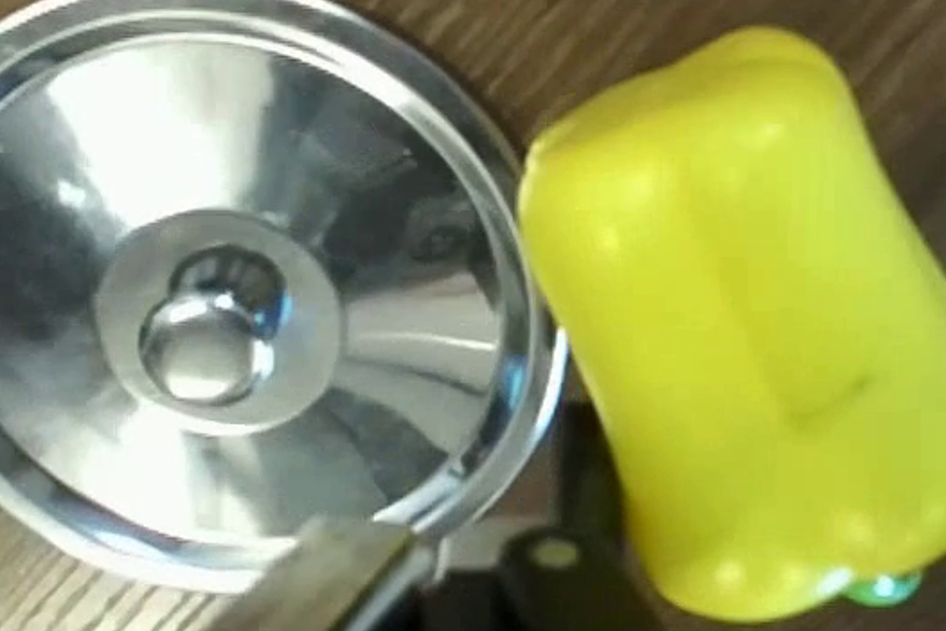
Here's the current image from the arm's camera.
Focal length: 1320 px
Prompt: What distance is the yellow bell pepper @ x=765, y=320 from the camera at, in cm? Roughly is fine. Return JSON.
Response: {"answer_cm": 15}

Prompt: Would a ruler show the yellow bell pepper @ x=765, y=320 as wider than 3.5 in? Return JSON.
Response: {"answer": false}

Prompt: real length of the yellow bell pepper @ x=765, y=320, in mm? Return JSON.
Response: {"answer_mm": 67}

